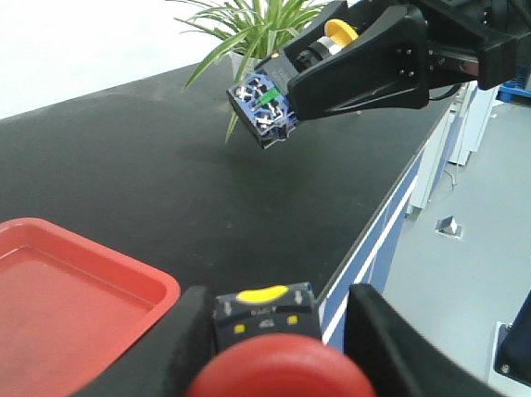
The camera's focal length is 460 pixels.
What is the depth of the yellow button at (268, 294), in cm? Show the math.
Actual size ≈ 1.4 cm
Opposite edges: (237, 299), (288, 291)
Size in the image = √((288 - 237)² + (299 - 291)²) = 52 px
Depth = focal length × actual size / size in the image = 460 × 1.4 / 52 = 12.4 cm
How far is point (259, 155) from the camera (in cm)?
88.4
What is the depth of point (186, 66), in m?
1.349
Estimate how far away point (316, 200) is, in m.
0.760
